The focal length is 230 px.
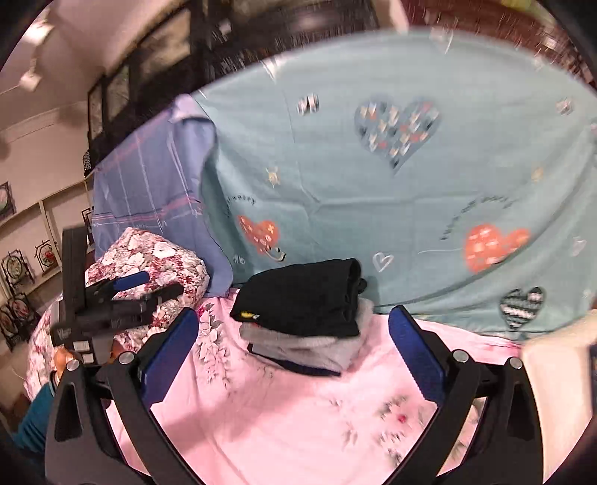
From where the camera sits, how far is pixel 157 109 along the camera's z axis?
2.581ft

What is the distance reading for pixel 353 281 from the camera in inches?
17.50

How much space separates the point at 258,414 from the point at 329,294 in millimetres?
295

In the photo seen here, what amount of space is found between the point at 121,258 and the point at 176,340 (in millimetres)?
861

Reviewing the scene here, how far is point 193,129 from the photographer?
0.558 m

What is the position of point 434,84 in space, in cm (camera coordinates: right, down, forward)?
(26.1, -29.7, 29.4)

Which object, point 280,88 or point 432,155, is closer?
point 432,155

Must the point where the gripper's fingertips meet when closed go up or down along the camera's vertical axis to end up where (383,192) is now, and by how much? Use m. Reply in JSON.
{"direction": "up", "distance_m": 0.141}

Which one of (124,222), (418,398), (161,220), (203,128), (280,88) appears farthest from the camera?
(124,222)

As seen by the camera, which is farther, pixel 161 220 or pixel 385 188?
pixel 161 220

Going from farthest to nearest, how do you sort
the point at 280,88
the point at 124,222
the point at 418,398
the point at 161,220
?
the point at 124,222 > the point at 161,220 > the point at 280,88 > the point at 418,398

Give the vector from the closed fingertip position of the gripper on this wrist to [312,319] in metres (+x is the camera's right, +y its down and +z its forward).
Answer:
(0.030, 0.104, 0.278)

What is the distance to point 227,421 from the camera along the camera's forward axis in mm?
357

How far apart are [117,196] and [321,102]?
4.058ft

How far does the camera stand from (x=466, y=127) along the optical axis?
29.9 centimetres

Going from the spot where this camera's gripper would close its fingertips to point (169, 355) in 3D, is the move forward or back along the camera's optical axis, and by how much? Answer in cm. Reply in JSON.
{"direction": "back", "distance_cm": 5.4}

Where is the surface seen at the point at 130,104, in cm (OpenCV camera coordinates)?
(-93.9, -79.4, 87.5)

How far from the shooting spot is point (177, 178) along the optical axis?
70.6 cm

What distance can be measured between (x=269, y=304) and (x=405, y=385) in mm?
337

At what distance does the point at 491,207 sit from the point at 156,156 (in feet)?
3.371

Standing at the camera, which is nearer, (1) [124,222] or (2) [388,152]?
(2) [388,152]

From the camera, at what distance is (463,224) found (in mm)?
377

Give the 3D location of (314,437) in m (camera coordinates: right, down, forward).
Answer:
(0.036, 0.364, 0.314)

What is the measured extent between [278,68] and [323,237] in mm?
425

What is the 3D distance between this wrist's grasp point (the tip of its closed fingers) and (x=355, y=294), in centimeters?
32.5

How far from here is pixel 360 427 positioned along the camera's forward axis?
12.44 inches

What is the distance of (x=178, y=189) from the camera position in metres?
0.727
